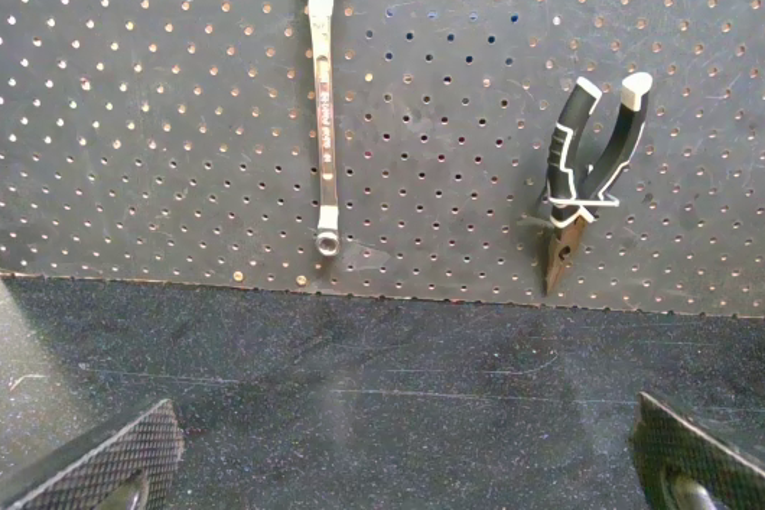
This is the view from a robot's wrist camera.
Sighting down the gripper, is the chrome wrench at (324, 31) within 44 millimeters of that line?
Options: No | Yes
No

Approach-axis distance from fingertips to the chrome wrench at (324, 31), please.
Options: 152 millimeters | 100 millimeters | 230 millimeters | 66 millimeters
230 millimeters

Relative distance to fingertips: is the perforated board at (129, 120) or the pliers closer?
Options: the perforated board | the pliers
the pliers

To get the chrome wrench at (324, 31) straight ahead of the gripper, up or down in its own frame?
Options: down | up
up

